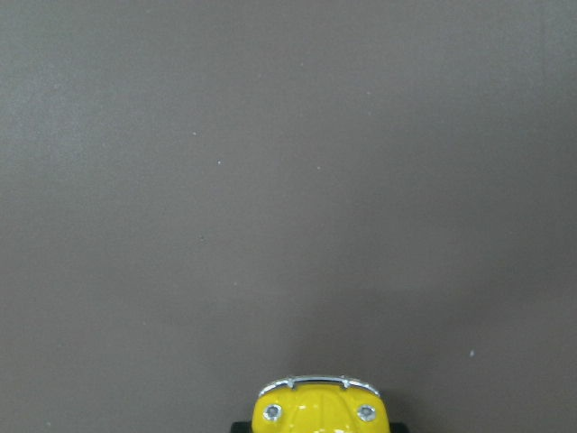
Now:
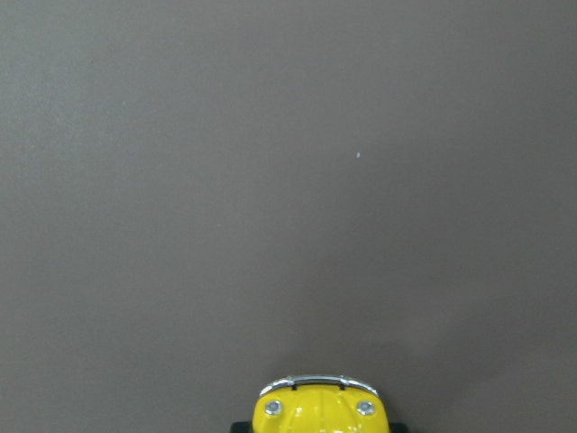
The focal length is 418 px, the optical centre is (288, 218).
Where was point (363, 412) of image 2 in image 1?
moved
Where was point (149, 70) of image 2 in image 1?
[258, 247]
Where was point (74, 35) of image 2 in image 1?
[182, 205]
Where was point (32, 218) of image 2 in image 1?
[144, 395]
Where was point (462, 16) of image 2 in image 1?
out of view
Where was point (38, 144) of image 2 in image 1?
[148, 319]
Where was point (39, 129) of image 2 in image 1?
[148, 303]
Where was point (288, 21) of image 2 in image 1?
[400, 201]
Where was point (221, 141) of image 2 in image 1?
[331, 326]
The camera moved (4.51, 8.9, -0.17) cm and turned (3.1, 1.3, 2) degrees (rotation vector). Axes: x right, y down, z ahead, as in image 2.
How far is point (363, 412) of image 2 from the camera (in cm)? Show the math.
In image 1: it moved, so can't triangulate
Estimated depth ≈ 13.1 cm
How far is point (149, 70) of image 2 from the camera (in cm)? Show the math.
In image 1: (258, 247)
Lens distortion: small
With the camera's turn undone = (258, 247) rotated by (-3.1, -1.3, -2) degrees = (250, 271)
Shift in y = 271 - 70 = 201 px
Pixels from centre = 271 - 218 = 53 px
Depth = (focal length * move down - pixels from centre * move ahead) / shift = (418 * 8.9 - 53 * (-0.17)) / 201 = (3720.2 - (-9.01)) / 201 = 3729.21 / 201 = 18.6 cm
